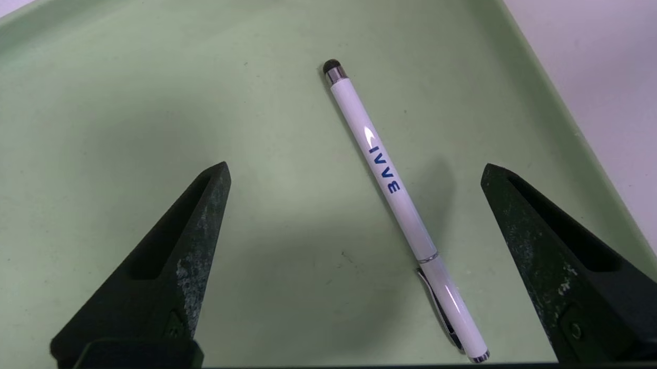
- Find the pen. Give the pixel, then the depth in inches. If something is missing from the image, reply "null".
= [400, 203], 5.4 inches
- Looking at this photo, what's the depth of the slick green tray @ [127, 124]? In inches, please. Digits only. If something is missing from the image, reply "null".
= 5.8
